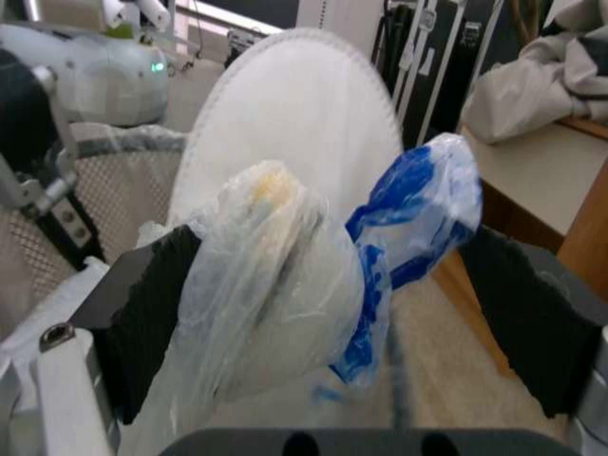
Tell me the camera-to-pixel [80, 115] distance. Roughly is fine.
111 centimetres

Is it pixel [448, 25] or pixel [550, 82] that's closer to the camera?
Pixel [550, 82]

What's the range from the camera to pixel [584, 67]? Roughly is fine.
58 centimetres

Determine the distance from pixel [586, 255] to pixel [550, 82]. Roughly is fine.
27 centimetres

